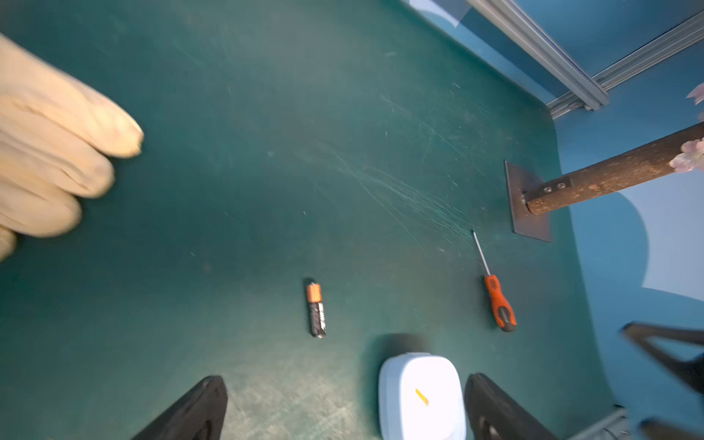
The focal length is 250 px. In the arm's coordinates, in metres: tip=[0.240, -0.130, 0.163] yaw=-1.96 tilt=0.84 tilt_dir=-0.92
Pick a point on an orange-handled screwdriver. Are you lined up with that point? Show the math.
Orange-handled screwdriver: at (504, 316)
Going straight down, the gripper lands at: (266, 333)
Error right in the image ≈ 0.342 m
Error up in the image ≈ 0.002 m
Image right, in the arm's axes = (cos(yaw), sin(yaw)) = (cos(-1.96), sin(-1.96)) = (-0.379, -0.925)
Image up, in the arm's axes = (-sin(yaw), cos(yaw)) = (0.925, -0.379)
Move = error right × image right + error up × image up = 0.342 × (-0.379, -0.925) + 0.002 × (0.925, -0.379) = (-0.128, -0.317) m
Target = tip + move = (0.240, -0.130) + (-0.128, -0.317) = (0.112, -0.447) m
Length of the move = √((-0.128)² + (-0.317)²) = 0.342 m
Lined up (within 0.02 m)? 0.342 ≥ 0.02, so no
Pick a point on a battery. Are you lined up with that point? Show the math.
Battery: at (314, 288)
Going straight down, the gripper lands at: (266, 333)
Error right in the image ≈ 0.041 m
Error up in the image ≈ 0.037 m
Image right, in the arm's axes = (cos(yaw), sin(yaw)) = (cos(-1.96), sin(-1.96)) = (-0.379, -0.925)
Image up, in the arm's axes = (-sin(yaw), cos(yaw)) = (0.925, -0.379)
Move = error right × image right + error up × image up = 0.041 × (-0.379, -0.925) + 0.037 × (0.925, -0.379) = (0.019, -0.052) m
Target = tip + move = (0.240, -0.130) + (0.019, -0.052) = (0.259, -0.182) m
Length of the move = √(0.019² + (-0.052)²) = 0.055 m
Lined up (within 0.02 m)? 0.055 ≥ 0.02, so no
